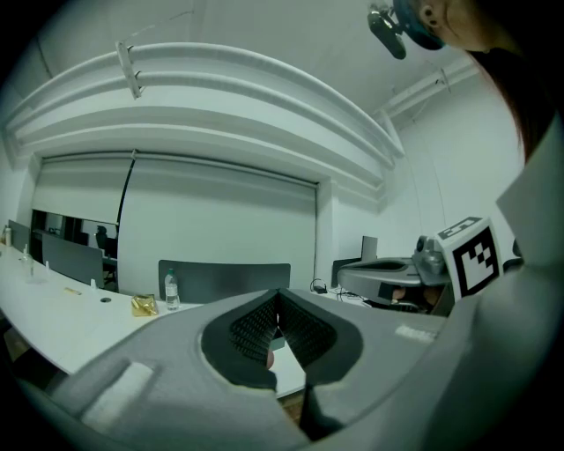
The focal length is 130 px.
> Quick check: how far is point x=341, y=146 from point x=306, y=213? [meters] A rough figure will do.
0.9
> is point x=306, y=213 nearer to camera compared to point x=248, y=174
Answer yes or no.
no
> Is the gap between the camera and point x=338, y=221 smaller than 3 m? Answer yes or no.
yes
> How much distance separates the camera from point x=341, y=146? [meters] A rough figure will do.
1.3
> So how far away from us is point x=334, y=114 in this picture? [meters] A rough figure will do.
1.3
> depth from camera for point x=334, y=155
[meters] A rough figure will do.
1.2
